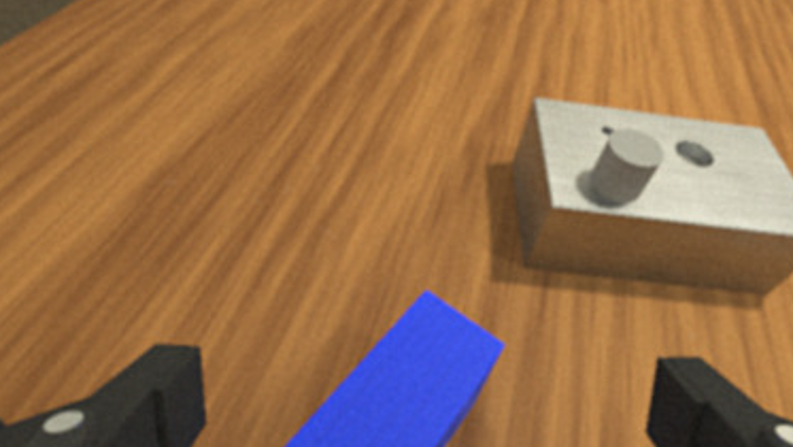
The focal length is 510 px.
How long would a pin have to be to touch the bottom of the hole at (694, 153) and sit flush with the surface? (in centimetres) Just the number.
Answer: 0.6
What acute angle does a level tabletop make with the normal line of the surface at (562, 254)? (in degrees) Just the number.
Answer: 0
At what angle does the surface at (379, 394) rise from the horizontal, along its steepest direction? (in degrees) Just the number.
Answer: 0
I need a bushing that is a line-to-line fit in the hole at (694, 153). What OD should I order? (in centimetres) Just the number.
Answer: 1.5
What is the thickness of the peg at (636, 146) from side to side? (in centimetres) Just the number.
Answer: 1.8
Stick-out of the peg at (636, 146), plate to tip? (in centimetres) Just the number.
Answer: 1.7
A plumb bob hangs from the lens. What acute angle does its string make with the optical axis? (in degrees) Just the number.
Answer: 40
